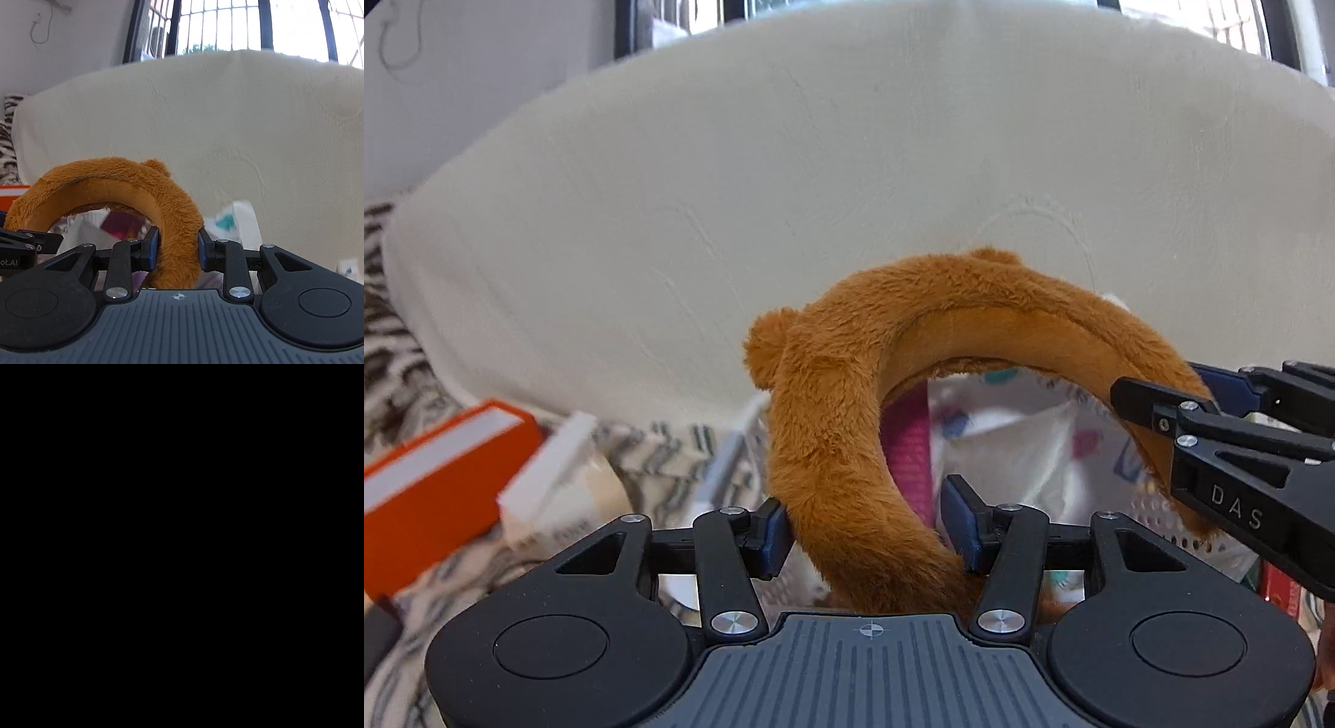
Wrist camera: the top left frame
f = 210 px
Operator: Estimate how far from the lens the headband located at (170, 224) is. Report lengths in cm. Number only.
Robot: 13.0
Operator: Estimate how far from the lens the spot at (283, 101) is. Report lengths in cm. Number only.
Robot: 32.8
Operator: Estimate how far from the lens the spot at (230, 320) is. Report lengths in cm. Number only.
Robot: 4.6
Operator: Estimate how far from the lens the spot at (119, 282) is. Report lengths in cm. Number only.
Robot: 6.3
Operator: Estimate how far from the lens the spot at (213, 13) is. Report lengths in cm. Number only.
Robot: 104.5
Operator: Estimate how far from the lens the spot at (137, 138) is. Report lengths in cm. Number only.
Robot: 47.3
